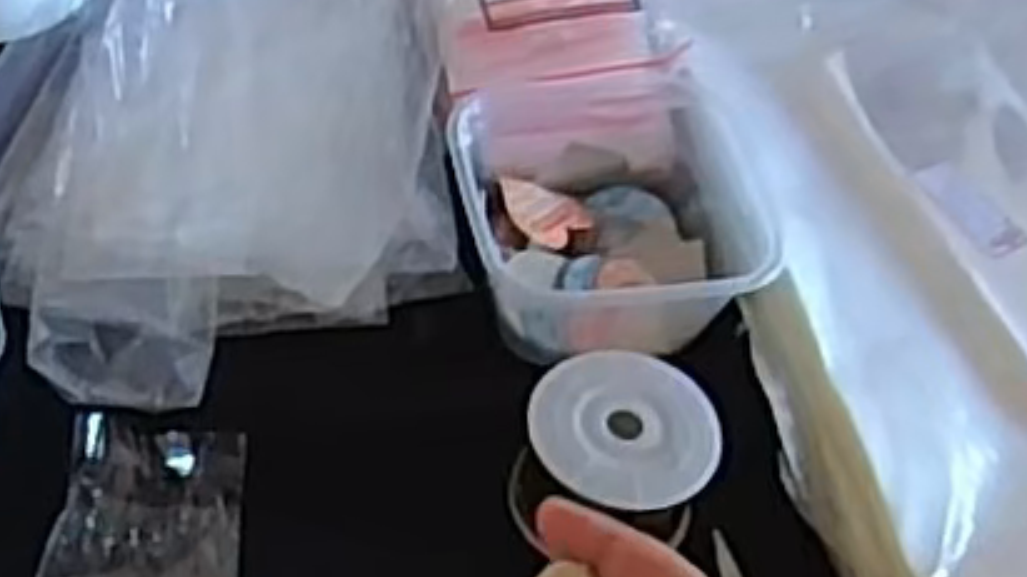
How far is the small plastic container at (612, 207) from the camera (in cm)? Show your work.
Endpoints: (464, 216), (770, 218)
True span ≈ 12.5 cm
Span in the image = √((770 − 464)² + (218 − 216)²) = 306 px
Focal length ≈ 1520 px
Distance = focal length × true span ÷ span in the image = 1520 × 12.5 ÷ 306 = 62.1 cm
